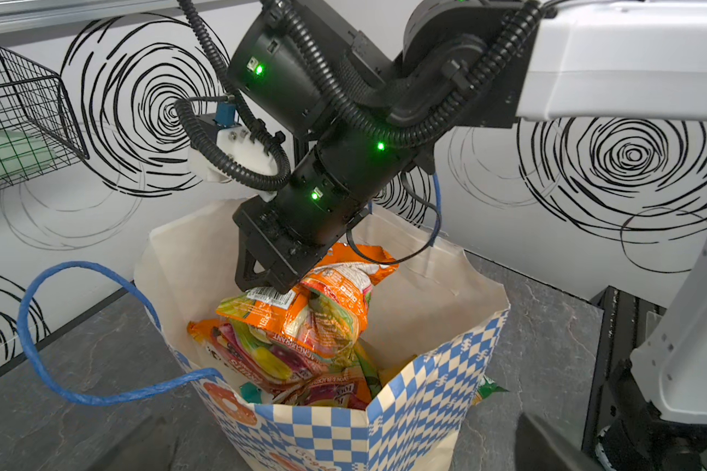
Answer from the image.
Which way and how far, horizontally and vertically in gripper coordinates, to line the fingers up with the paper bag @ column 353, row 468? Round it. Move 1 cm to the right and 16 cm down.
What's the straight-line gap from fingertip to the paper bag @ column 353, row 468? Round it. Around 19 cm to the paper bag.
